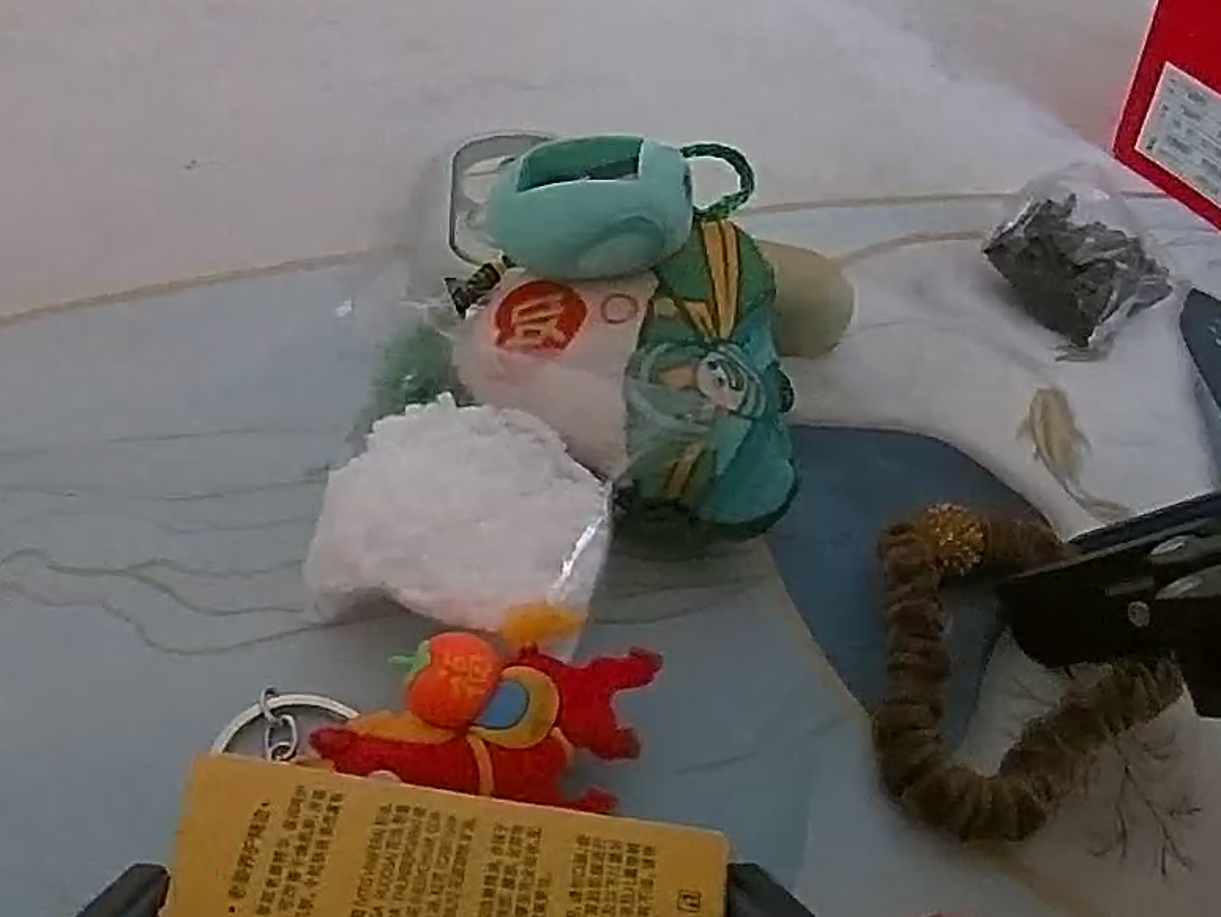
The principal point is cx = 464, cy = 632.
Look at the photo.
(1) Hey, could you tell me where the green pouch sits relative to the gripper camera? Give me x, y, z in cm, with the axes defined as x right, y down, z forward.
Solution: (4.7, -3.5, 20.3)
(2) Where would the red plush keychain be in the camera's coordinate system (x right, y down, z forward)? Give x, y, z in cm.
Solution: (0.9, 1.8, 17.8)
